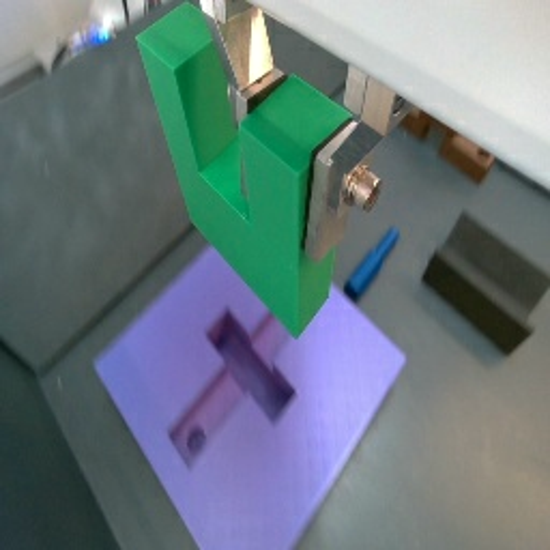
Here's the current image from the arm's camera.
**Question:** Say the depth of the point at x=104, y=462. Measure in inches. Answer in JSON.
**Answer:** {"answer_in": 14}

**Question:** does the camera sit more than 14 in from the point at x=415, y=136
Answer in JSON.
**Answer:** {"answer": true}

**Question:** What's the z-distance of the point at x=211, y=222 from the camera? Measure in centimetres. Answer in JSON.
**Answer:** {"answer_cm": 21}

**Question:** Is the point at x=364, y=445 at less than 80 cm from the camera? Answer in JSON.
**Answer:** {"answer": true}

